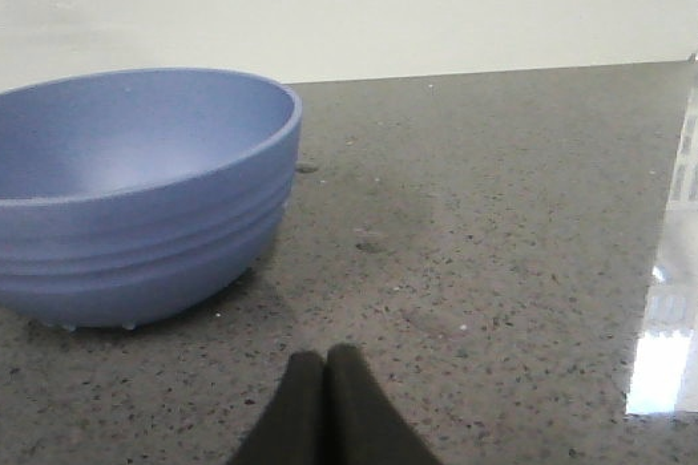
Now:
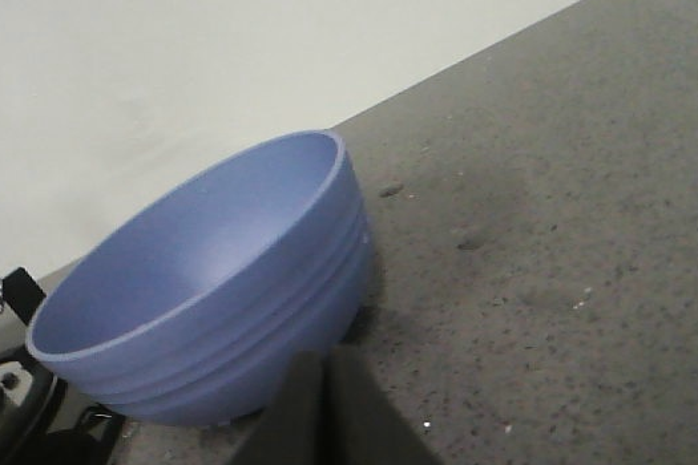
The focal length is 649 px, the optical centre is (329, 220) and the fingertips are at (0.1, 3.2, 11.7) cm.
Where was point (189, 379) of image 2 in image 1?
[62, 271]
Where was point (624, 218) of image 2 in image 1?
[512, 276]
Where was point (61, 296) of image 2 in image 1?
out of view
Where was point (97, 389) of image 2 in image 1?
out of view
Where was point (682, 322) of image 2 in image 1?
[539, 385]
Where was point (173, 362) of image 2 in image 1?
[54, 247]
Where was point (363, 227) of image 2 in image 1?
[287, 193]
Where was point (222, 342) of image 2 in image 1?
[115, 247]
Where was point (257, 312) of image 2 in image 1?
[161, 231]
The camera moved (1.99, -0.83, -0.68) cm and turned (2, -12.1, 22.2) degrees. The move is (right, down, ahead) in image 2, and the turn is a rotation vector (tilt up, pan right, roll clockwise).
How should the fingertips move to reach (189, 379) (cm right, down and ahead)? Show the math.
Same point in image 1: (62, 271)
Lens distortion: small
Without the rotation = (62, 271) rotated by (-2, 12.1, -22.2) degrees = (248, 357)
Parallax in x = 248 - 189 = 59 px
Pixels from centre = 248 - 329 = -81 px
Depth = (focal length * move right - pixels from centre * move ahead) / parallax = (649 * 1.99 - (-81) * (-0.68)) / 59 = (1291.51 - 55.08) / 59 = 1236.43 / 59 = 21.0 cm
Right of the camera = (x - centre x) * depth / focal length = (189 - 329) * 21.0 / 649 = -4.5 cm
Down from the camera = (y - centre y) * depth / focal length = (379 - 220) * 21.0 / 649 = 5.1 cm
Offset = (right, down, depth) - fingertips = (-4.5, 5.1, 21.0) - (0.1, 3.2, 11.7) = (-4.6, 1.9, 9.3) cm
If I closed now, would that point be between the fingertips? no
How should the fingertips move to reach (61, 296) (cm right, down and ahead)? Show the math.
Same point in image 1: out of view, so can't triangulate
Depth ≈ 28.9 cm
Right of the camera = (x - centre x) * depth / focal length = (61 - 329) * 28.9 / 649 = -11.9 cm
Down from the camera = (y - centre y) * depth / focal length = (296 - 220) * 28.9 / 649 = 3.4 cm
Offset = (right, down, depth) - fingertips = (-11.9, 3.4, 28.9) - (0.1, 3.2, 11.7) = (-12.0, 0.2, 17.2) cm
If I closed now, would that point be between the fingertips? no
